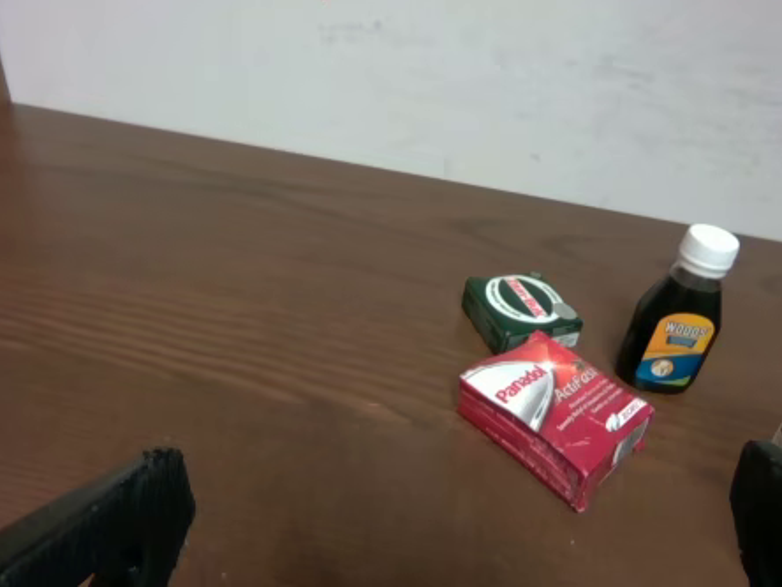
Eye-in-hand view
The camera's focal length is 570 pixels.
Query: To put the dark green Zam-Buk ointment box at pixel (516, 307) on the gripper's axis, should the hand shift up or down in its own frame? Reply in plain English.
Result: Go down.
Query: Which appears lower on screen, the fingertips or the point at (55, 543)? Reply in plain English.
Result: In the frame, the point at (55, 543) appears lower than the fingertips.
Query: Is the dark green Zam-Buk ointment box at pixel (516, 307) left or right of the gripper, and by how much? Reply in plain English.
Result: Maybe 4.6cm to the right.
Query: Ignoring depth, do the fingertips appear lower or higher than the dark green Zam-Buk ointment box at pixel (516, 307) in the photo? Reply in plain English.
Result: In the photo, the fingertips appear lower than the dark green Zam-Buk ointment box at pixel (516, 307).
